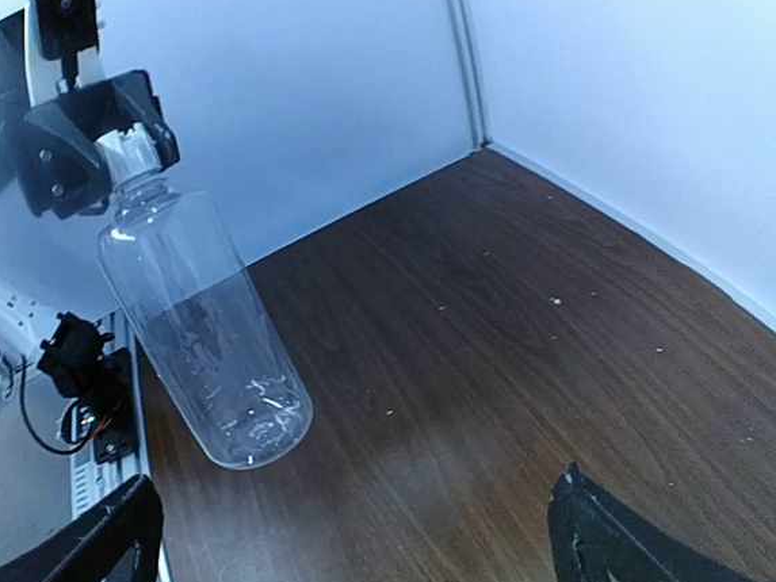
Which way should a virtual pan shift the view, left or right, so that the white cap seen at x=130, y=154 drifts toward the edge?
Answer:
right
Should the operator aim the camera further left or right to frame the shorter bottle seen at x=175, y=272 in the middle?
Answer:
left
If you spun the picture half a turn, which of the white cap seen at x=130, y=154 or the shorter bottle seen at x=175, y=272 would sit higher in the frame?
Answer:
the shorter bottle
